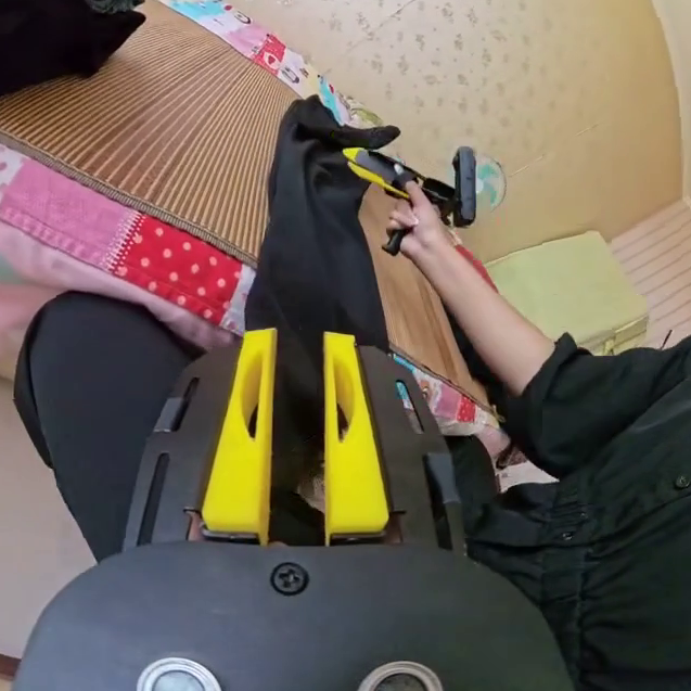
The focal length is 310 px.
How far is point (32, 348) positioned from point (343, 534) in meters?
0.251

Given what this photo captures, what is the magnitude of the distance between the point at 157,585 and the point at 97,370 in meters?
0.178

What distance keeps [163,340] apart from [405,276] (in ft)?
1.762

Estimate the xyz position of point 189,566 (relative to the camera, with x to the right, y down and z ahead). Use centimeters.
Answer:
(-2.8, 4.2, 4.4)

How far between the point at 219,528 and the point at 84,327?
0.650ft

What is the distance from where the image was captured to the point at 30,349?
150 millimetres

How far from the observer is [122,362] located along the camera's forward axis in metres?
0.170

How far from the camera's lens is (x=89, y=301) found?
6.94 inches

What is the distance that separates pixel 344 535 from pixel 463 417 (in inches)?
23.67

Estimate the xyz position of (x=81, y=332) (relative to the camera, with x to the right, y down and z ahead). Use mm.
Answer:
(-183, -8, 163)

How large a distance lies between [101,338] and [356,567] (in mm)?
215

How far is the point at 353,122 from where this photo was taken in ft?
3.737

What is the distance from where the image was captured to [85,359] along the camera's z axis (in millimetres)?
157

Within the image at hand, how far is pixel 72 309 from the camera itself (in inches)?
6.56

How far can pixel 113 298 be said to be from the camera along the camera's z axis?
189 millimetres

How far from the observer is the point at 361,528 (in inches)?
2.46

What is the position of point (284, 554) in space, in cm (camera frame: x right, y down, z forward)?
(-1.0, 4.0, 4.9)

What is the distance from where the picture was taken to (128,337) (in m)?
0.183
